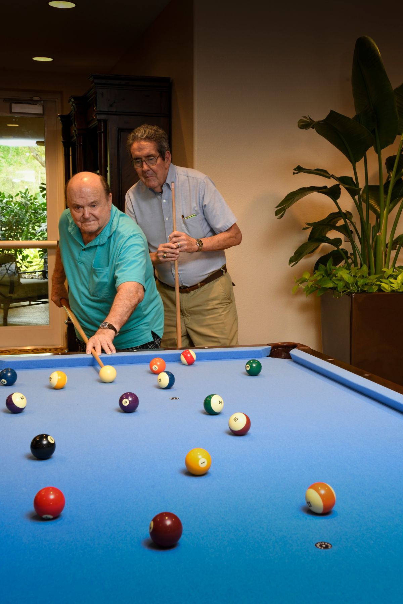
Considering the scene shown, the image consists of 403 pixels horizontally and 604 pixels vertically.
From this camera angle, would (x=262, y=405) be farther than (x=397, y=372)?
No

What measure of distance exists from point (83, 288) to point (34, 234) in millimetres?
3794

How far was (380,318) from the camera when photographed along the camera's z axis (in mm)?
3131

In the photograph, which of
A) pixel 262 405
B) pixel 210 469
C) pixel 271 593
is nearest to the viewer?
pixel 271 593

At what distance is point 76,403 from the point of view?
4.91ft

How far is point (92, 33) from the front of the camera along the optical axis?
4457 mm

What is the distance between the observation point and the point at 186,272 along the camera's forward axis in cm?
301

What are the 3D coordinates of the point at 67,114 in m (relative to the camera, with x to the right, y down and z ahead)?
(-1.15, -1.61, 5.16)

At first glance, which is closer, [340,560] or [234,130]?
[340,560]

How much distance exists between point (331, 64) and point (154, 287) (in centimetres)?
194

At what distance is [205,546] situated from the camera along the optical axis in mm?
793

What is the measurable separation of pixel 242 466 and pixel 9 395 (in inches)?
28.9

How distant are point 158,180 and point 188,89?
88 centimetres

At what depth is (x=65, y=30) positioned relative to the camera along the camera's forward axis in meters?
4.40

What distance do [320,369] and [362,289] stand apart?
1515 mm

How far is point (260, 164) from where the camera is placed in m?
3.52

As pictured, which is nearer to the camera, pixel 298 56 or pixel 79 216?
pixel 79 216

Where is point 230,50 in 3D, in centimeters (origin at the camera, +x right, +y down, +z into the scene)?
(16, -143, 340)

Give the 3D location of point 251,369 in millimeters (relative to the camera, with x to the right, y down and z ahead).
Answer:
(147, 197, 1757)

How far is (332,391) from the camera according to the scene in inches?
63.1

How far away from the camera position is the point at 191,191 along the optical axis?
2930 millimetres

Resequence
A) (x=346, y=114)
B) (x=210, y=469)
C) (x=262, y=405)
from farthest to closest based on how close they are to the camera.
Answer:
(x=346, y=114) > (x=262, y=405) > (x=210, y=469)

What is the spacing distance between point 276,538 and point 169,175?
2276 millimetres
